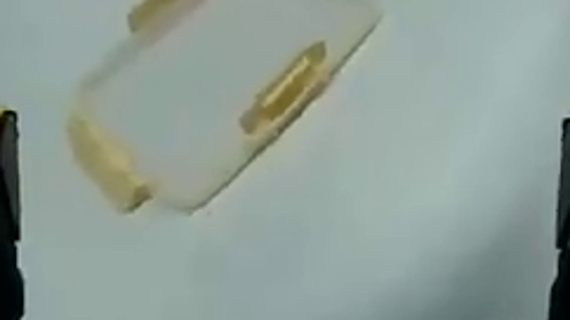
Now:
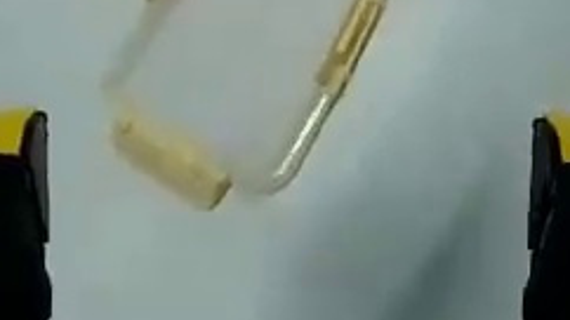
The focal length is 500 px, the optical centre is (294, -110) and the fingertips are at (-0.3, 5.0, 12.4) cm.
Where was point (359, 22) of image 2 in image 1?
[291, 86]
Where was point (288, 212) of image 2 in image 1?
[198, 231]
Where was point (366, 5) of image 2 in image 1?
[302, 73]
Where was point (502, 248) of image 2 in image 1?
[384, 302]
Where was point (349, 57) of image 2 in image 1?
[279, 115]
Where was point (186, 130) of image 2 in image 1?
[128, 142]
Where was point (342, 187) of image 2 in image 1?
[245, 223]
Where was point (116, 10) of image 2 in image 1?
[105, 33]
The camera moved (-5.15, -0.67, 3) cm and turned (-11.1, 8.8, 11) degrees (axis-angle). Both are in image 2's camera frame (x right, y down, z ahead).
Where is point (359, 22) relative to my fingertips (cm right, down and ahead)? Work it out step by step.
Same point in image 1: (291, 86)
Lens distortion: small
Corrected for the turn = (291, 86) rotated by (11.1, -8.8, -11) degrees = (243, -13)
Shift in x = 243 - 359 = -116 px
Pixels from centre = 243 - 294 = -51 px
Depth = (focal length * move right - pixels from centre * move ahead) / shift = (500 * (-5.15) - (-51) * 3) / (-116) = (-2575 - (-153)) / (-116) = -2422 / (-116) = 20.9 cm
Right of the camera ≈ 2.8 cm
Down from the camera ≈ 5.7 cm
Offset = (right, down, depth) - fingertips = (2.8, 5.7, 20.9) - (-0.3, 5.0, 12.4) = (3.1, 0.7, 8.5) cm
Would closing now pinch that exact spot? no
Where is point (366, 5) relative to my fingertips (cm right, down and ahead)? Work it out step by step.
Same point in image 1: (302, 73)
Lens distortion: small
Corrected for the turn = (302, 73) rotated by (11.1, -8.8, -11) degrees = (251, -27)
Shift in x = 251 - 366 = -115 px
Pixels from centre = 251 - 294 = -43 px
Depth = (focal length * move right - pixels from centre * move ahead) / shift = (500 * (-5.15) - (-43) * 3) / (-115) = (-2575 - (-129)) / (-115) = -2446 / (-115) = 21.3 cm
Right of the camera = (x - centre x) * depth / focal length = (366 - 294) * 21.3 / 500 = 3.1 cm
Down from the camera = (y - centre y) * depth / focal length = (5 - (-110)) * 21.3 / 500 = 4.9 cm
Offset = (right, down, depth) - fingertips = (3.1, 4.9, 21.3) - (-0.3, 5.0, 12.4) = (3.4, -0.1, 8.9) cm
Would closing now pinch that exact spot? no
